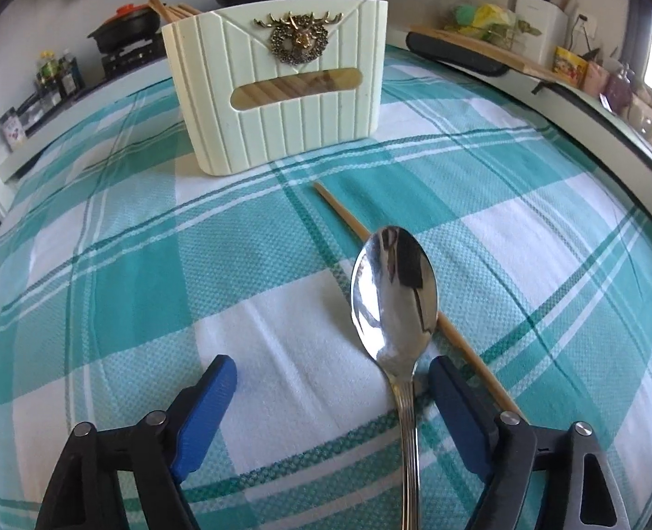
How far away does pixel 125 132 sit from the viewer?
0.956 ft

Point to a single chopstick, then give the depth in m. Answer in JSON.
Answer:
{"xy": [465, 351], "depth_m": 0.113}

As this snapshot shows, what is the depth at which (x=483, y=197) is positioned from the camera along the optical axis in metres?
0.183

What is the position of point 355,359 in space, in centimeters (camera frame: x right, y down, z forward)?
(1.2, 4.0, 11.5)

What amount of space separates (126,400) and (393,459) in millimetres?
124

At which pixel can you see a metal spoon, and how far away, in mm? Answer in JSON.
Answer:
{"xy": [395, 296], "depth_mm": 118}

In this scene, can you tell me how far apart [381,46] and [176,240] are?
200mm

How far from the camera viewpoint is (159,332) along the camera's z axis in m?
0.123

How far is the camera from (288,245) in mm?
154

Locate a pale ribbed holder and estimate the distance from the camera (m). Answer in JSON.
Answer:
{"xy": [278, 84], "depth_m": 0.161}

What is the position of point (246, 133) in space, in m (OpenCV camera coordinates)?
(-0.055, -0.092, 0.179)

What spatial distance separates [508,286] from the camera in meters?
0.136

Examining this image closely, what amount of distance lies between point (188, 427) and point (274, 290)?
80 millimetres

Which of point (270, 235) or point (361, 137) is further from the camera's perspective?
point (361, 137)

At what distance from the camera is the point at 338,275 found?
0.464 feet

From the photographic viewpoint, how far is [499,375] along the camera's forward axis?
0.107m

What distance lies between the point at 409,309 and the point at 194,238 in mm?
128

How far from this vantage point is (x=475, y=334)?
12.0cm

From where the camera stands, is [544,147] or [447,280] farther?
[544,147]

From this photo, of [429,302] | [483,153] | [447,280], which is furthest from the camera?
[483,153]
